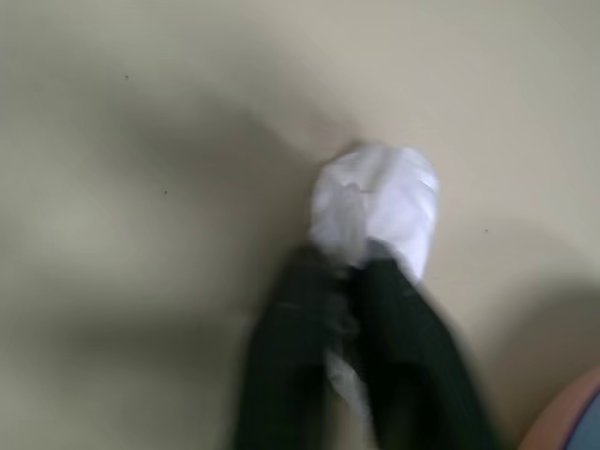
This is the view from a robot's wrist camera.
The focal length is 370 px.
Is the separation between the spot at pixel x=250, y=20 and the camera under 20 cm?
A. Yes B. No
A.
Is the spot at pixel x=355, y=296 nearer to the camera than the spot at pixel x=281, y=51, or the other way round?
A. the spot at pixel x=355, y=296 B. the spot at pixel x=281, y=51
A.
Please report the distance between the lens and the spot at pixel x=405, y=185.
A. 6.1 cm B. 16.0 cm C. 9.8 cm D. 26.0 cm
C.
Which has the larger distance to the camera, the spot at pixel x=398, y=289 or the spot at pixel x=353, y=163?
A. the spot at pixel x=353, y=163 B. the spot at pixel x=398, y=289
A.
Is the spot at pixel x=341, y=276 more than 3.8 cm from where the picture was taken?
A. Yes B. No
A.
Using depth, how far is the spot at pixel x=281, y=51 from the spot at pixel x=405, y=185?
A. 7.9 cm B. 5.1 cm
B.
